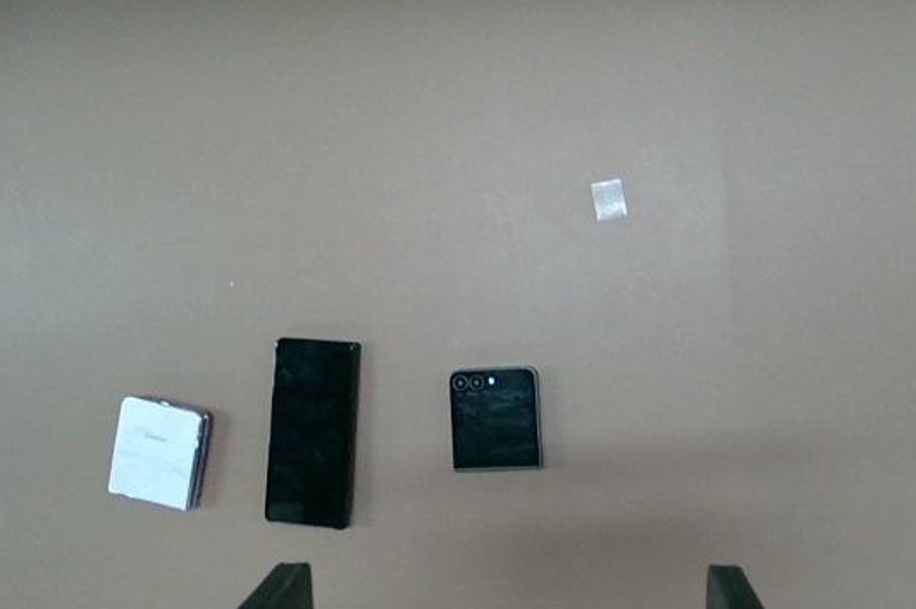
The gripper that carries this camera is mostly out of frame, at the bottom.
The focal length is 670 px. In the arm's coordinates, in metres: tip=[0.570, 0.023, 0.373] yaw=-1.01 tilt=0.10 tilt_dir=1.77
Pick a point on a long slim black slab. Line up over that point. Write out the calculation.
Long slim black slab: pixel (315, 434)
Where the gripper would land: (585, 380)
Gap right in the picture ≈ -0.225 m
Gap up in the picture ≈ -0.043 m
Picture right, in the arm's axes = (cos(yaw), sin(yaw)) = (cos(-1.01), sin(-1.01)) = (0.532, -0.847)
Picture up, in the arm's axes = (-sin(yaw), cos(yaw)) = (0.847, 0.532)
Move = gap right * picture right + gap up * picture up = -0.225 * (0.532, -0.847) + (-0.043) * (0.847, 0.532) = (-0.156, 0.168) m
Goal = tip + move = (0.570, 0.023) + (-0.156, 0.168) = (0.414, 0.191) m
Distance to move = sqrt((-0.156)^2 + 0.168^2) = 0.229 m
Lined up already (within 0.02 m)? 0.229 >= 0.02, so no
